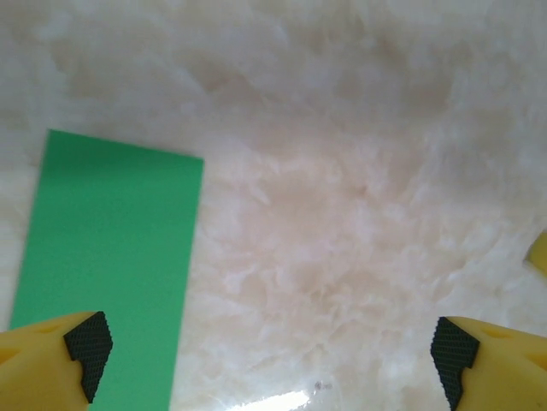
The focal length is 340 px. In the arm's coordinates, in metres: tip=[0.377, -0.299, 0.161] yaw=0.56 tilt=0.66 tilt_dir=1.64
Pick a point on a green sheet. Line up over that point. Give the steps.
Green sheet: pixel (111, 233)
Spot straight below the gripper: (196, 281)
Offset right in the image ≈ -0.055 m
Offset up in the image ≈ 0.031 m
Image right, in the arm's axes = (cos(yaw), sin(yaw)) = (cos(0.56), sin(0.56)) = (0.847, 0.531)
Image up, in the arm's axes = (-sin(yaw), cos(yaw)) = (-0.531, 0.847)
Move = offset right × image right + offset up × image up = -0.055 × (0.847, 0.531) + 0.031 × (-0.531, 0.847) = (-0.063, -0.003) m
New position = tip + move = (0.377, -0.299) + (-0.063, -0.003) = (0.314, -0.302) m
Distance to move = √((-0.063)² + (-0.003)²) = 0.063 m
Already lined up (within 0.02 m)? 0.063 ≥ 0.02, so no
